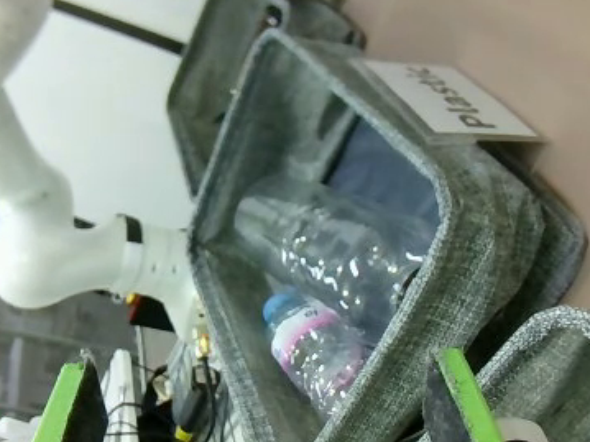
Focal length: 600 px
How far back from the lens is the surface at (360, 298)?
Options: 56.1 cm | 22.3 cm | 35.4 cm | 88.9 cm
35.4 cm
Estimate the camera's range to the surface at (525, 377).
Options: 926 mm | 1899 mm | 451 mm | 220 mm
220 mm
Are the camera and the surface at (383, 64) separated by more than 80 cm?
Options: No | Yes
No
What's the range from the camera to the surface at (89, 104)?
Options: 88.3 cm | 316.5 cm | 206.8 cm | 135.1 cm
135.1 cm
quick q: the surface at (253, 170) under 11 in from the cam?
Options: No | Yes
No
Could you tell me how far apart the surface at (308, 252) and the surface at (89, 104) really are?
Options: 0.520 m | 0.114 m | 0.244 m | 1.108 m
1.108 m
